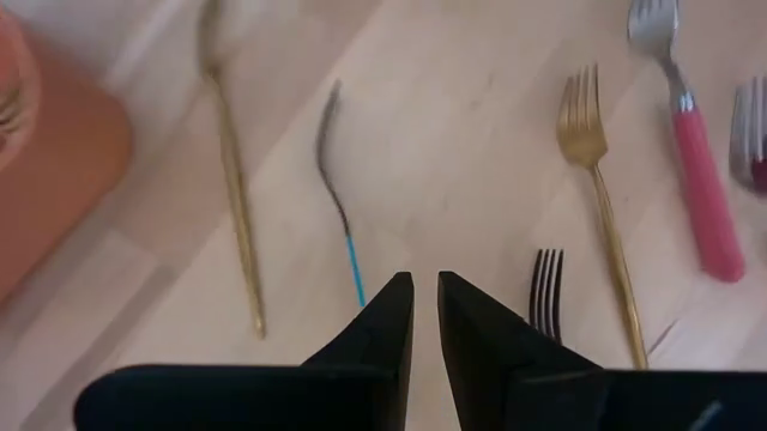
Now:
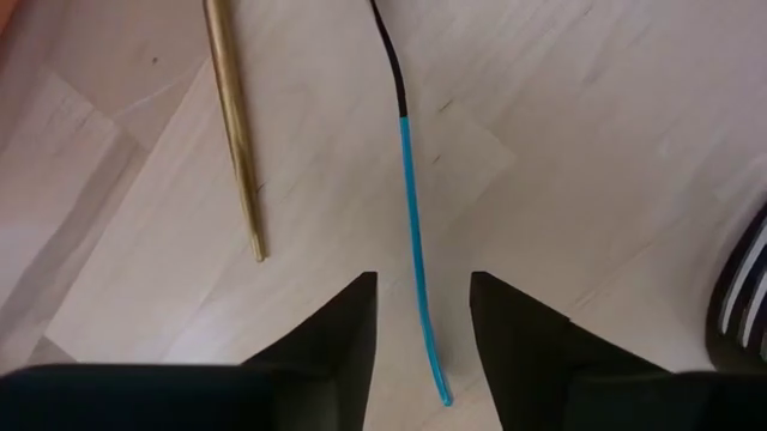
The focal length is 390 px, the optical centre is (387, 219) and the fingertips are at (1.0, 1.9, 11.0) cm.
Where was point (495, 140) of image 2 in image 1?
[402, 242]
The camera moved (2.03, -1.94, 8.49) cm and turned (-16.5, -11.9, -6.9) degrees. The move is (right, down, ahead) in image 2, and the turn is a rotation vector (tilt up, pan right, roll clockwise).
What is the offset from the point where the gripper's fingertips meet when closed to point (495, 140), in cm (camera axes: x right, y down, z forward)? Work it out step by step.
Same point in image 1: (402, 242)
Lens distortion: small
Without the rotation = (402, 242) rotated by (16.5, 11.9, 6.9) degrees = (491, 134)
Parallax in y = 134 - 140 = -6 px, too small to triangulate
Depth ~ 11.7 cm
Right of the camera = (x - centre x) * depth / focal length = (495 - 387) * 11.7 / 390 = 3.2 cm
Down from the camera = (y - centre y) * depth / focal length = (140 - 219) * 11.7 / 390 = -2.4 cm
Offset = (right, down, depth) - fingertips = (3.2, -2.4, 11.7) - (1.0, 1.9, 11.0) = (2.2, -4.3, 0.7) cm
Is that point where the fingertips would close? no
